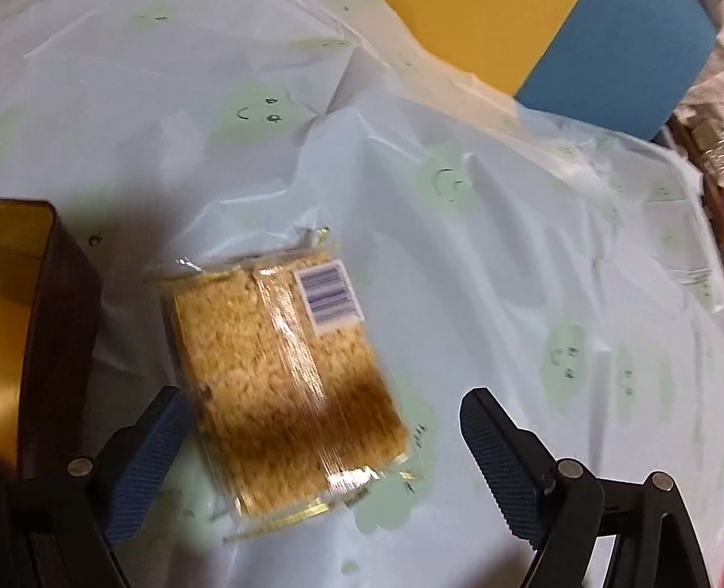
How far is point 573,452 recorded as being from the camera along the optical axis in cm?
19.1

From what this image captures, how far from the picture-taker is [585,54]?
0.531 meters

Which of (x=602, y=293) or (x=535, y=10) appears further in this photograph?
(x=535, y=10)

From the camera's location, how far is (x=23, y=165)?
0.128 m

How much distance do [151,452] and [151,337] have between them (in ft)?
0.211

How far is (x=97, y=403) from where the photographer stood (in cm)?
11.3

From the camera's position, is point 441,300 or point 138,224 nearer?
point 138,224

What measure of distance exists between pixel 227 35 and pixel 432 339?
252 millimetres

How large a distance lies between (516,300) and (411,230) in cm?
7.7

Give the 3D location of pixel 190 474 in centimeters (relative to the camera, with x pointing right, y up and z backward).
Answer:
(-6.4, -7.1, -11.9)

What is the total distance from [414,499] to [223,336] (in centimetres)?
11.0

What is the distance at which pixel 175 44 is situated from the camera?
191mm

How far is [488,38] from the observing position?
566mm

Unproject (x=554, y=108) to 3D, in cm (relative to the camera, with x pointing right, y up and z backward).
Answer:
(43.4, 39.8, -65.4)

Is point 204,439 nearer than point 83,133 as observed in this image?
Yes

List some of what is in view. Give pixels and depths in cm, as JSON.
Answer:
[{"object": "cracker pack", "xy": [284, 383], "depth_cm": 12.6}, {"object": "gold box", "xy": [9, 300], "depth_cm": 11.2}, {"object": "table", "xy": [505, 287], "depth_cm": 20.4}]

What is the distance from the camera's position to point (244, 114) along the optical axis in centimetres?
17.9

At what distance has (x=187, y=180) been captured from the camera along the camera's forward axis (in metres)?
0.153
